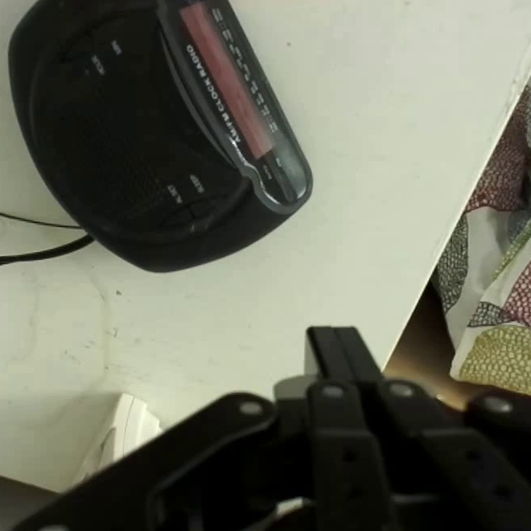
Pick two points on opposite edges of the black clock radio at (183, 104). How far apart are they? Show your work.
True span ≈ 10.8 cm
Opposite edges: (41, 173), (260, 67)
Span in pixels = √((260 - 41)² + (173 - 67)²) = 243 px
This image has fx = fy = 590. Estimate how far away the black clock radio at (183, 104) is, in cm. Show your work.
Distance = focal length × true span / span in pixels = 590 × 10.8 / 243 = 26.2 cm
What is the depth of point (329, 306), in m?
0.324
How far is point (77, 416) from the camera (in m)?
0.356
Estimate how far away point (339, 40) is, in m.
0.276
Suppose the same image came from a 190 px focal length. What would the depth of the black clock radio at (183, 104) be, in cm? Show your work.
Distance = focal length × true span / span in pixels = 190 × 10.8 / 243 = 8.4 cm
